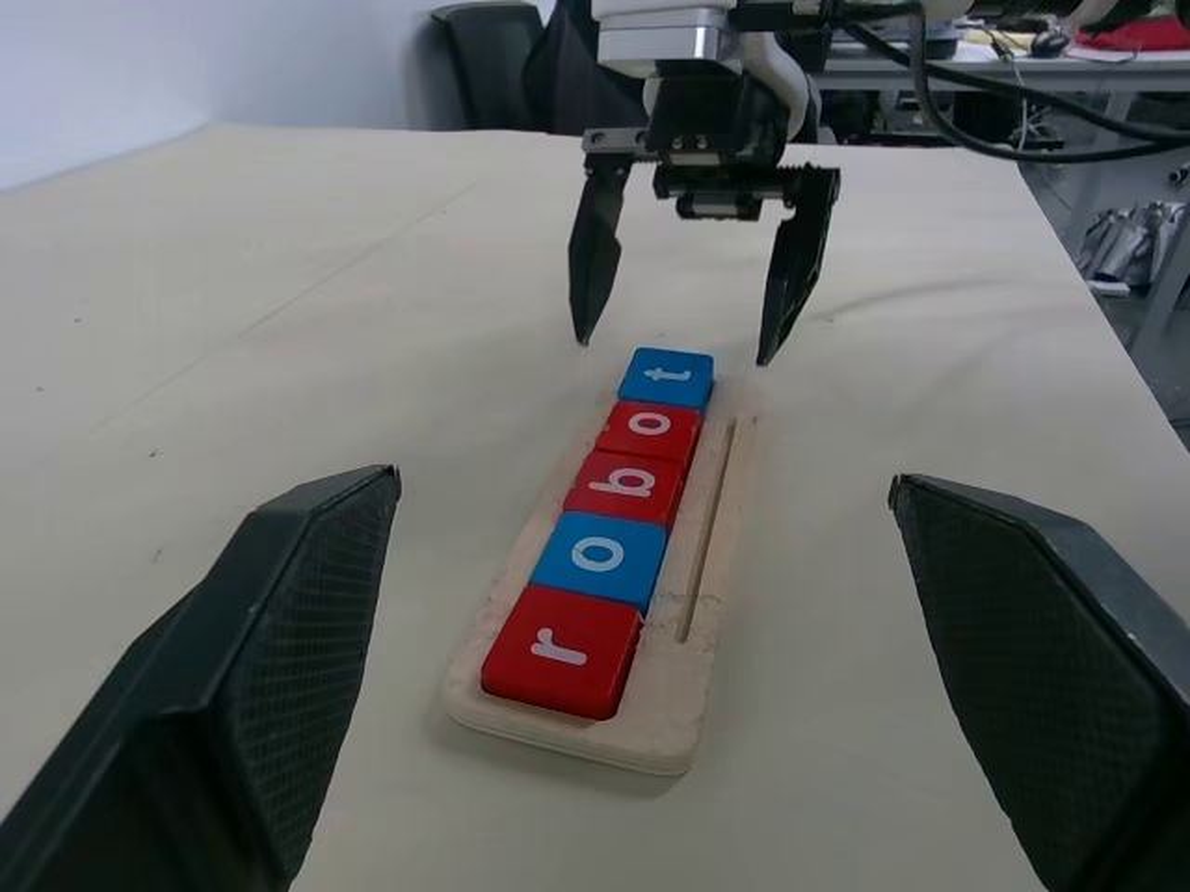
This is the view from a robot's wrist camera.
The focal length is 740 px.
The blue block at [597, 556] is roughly 3 cm across.
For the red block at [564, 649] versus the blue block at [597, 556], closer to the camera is the red block.
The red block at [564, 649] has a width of 3 cm.
